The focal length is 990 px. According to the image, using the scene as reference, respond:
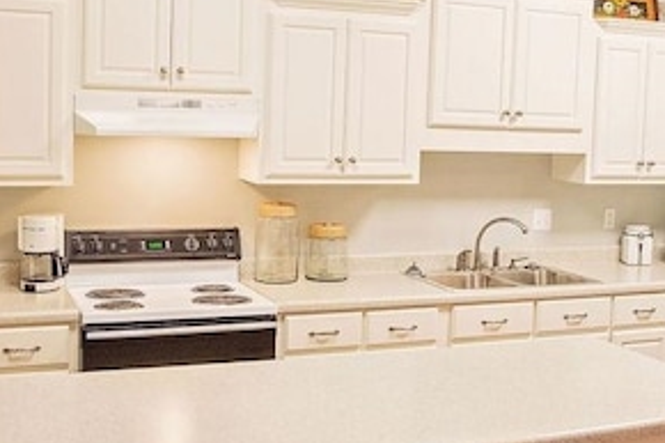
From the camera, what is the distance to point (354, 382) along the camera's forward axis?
99.2 inches

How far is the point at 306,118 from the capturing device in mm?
4011

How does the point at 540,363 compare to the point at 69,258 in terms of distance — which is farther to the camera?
the point at 69,258

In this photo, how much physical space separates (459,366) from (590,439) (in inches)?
21.5

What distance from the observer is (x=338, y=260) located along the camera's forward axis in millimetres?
4358

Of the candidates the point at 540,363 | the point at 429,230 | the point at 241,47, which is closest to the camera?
the point at 540,363

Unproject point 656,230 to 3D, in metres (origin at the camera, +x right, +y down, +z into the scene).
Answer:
(1.73, 0.05, 5.17)

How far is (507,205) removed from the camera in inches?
189

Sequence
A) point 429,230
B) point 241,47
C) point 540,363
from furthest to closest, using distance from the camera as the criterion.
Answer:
point 429,230 > point 241,47 > point 540,363

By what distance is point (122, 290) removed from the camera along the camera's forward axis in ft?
12.9

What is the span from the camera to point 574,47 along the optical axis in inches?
174

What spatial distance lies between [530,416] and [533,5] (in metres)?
2.51

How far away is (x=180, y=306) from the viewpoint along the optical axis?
12.1 feet

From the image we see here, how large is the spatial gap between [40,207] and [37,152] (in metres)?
0.43

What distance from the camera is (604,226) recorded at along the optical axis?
5.04m

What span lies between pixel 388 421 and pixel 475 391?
1.09ft

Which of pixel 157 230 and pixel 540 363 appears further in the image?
pixel 157 230

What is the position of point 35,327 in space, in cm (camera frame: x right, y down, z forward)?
(-102, 36, 350)

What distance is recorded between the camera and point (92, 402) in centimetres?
233

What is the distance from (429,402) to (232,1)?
201 cm

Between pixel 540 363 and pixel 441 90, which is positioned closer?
pixel 540 363

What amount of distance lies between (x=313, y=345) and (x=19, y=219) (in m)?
1.21

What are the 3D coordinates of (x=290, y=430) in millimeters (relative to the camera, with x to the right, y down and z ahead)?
(-89, 448, 2150)
